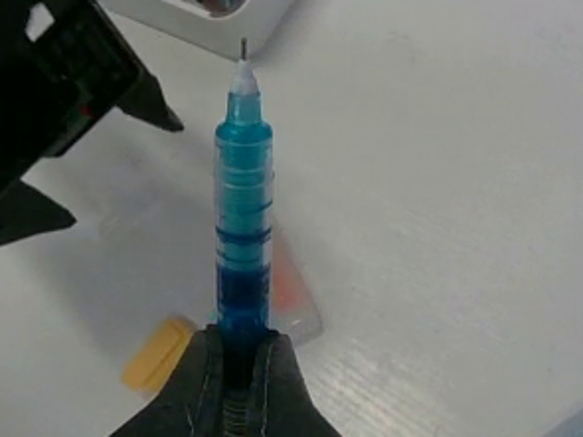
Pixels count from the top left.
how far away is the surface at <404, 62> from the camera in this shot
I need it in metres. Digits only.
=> 0.472
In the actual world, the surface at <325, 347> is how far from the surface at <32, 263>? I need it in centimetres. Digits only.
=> 19.7
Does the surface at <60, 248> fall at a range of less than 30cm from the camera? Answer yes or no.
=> no
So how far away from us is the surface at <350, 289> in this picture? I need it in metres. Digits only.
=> 0.424
